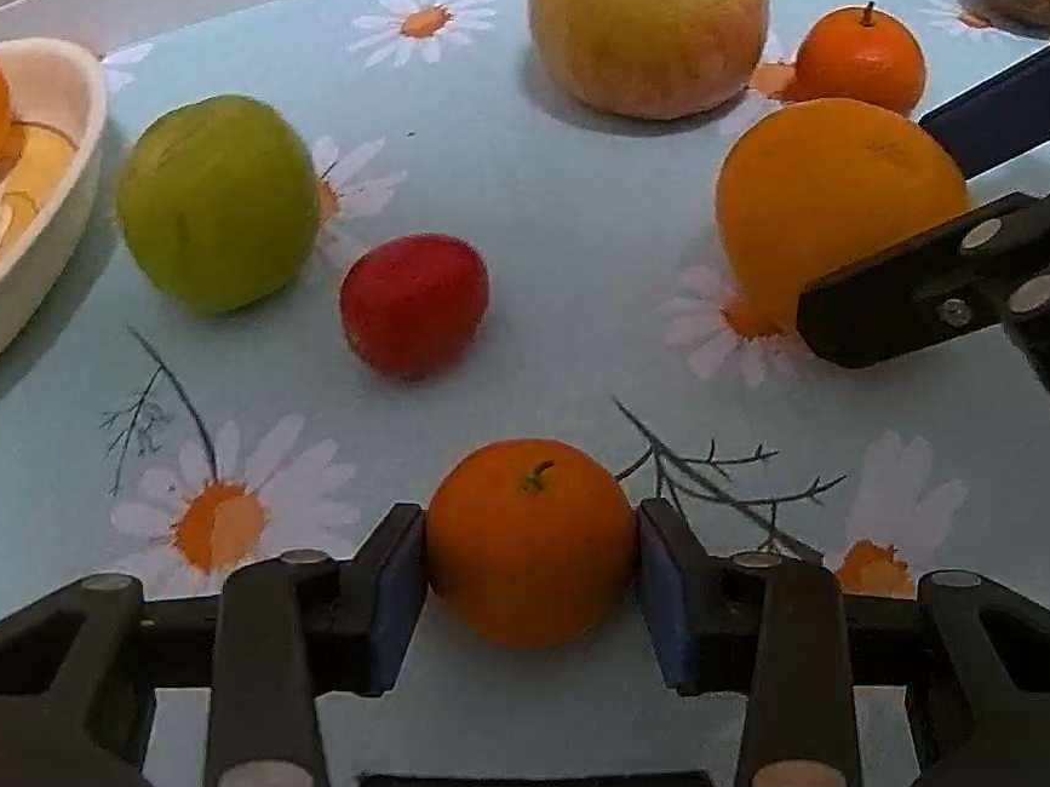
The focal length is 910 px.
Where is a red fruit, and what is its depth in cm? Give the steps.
Location: (412, 302)
Edges: (339, 308), (488, 308)
Size in pixels = 488 - 339 = 149 px
Physical size ~ 3.3 cm
Depth = focal length * physical size / size in pixels = 910 * 3.3 / 149 = 20.2 cm
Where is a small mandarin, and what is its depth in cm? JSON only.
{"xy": [529, 538], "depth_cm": 13.6}
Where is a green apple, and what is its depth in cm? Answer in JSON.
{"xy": [217, 201], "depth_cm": 20.0}
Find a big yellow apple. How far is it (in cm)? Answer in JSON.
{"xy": [648, 1], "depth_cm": 22.8}
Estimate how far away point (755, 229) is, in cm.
18.0
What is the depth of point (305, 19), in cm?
33.1
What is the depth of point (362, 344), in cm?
19.5
